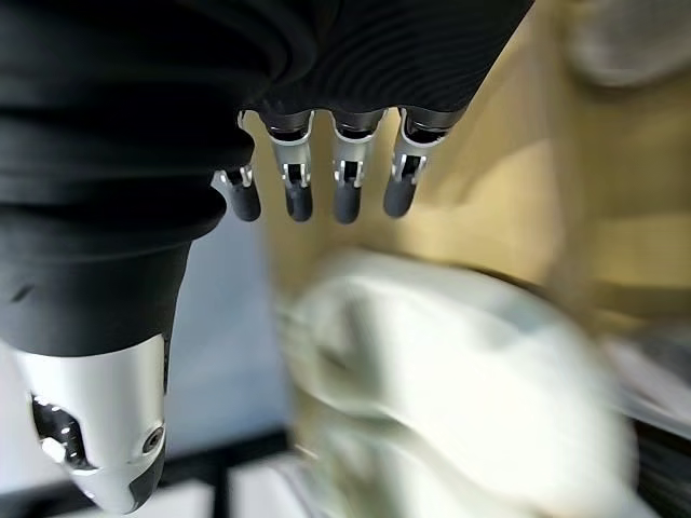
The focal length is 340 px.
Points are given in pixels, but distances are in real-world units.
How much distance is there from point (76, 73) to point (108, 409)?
67 mm

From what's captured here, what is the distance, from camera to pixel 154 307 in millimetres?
73

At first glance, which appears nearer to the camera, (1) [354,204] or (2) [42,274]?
(2) [42,274]

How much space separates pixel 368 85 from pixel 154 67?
0.05 meters

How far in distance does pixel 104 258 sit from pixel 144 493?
0.247ft

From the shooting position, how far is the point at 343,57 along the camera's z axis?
0.07 m

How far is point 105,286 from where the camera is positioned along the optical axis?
0.207ft

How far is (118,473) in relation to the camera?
3.35 inches

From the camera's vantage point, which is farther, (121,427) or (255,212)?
(255,212)

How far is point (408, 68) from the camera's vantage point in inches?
2.88

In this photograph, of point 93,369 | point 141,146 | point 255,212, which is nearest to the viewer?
point 141,146

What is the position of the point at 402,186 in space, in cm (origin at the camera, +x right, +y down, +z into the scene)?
(3.3, -4.1, 15.4)

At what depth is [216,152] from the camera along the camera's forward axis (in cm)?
6.0

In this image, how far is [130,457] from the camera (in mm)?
85

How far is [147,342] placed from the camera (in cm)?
7.6

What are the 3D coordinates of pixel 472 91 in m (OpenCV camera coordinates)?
(0.035, -0.046, 0.085)

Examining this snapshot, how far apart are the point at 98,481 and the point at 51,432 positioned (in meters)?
0.02

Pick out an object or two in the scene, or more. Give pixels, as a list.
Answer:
- white slipper (452,356)
